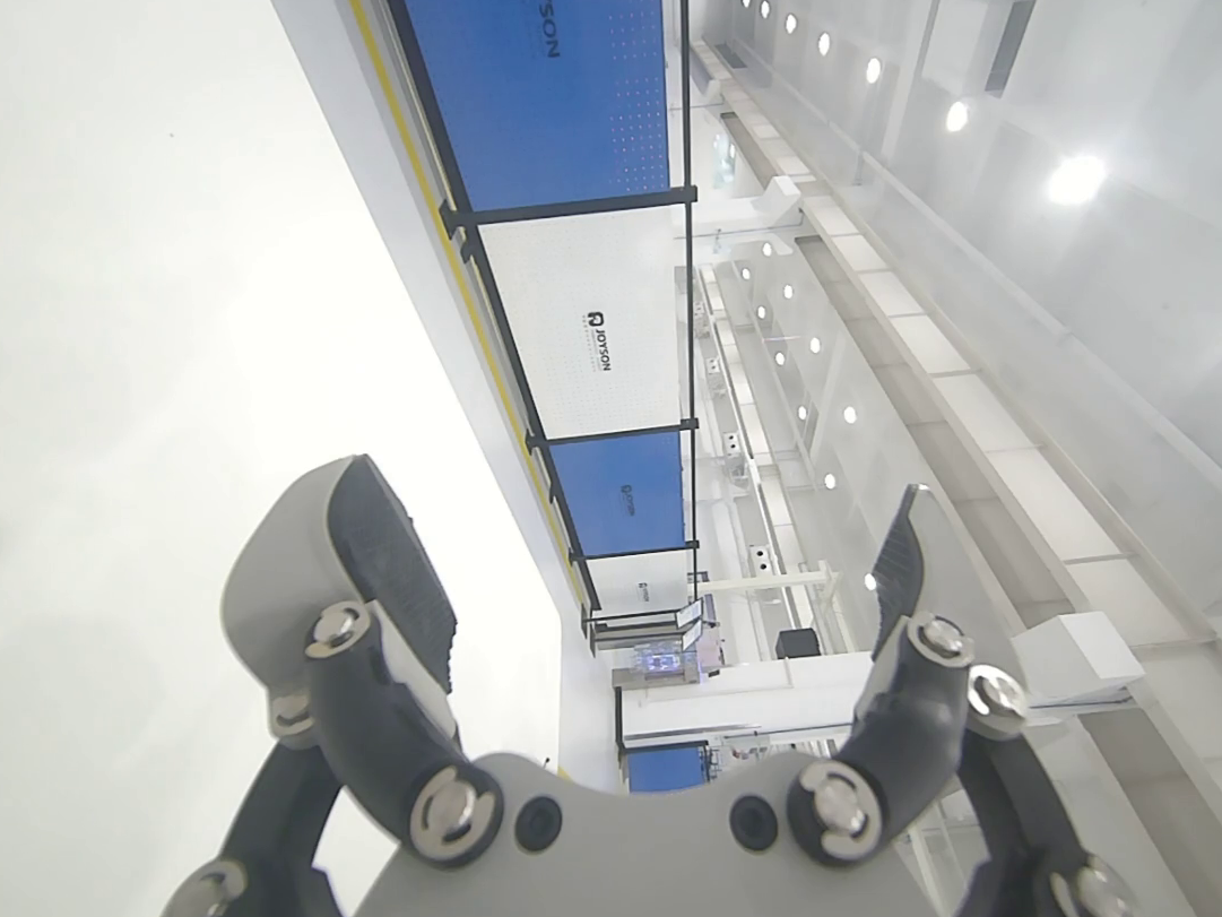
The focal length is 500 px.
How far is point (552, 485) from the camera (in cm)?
333.5
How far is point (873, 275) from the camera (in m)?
5.635
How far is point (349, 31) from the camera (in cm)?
155.5
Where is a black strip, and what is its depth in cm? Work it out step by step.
Position in the image: (672, 197)
Opposite edges: (454, 221), (697, 193)
Size in the image = sqrt((697 - 454)^2 + (221 - 193)^2) = 245 px
True size: about 109.0 cm
Distance from the camera = focal length * true size / size in the image = 500 * 109.0 / 245 = 222.4 cm
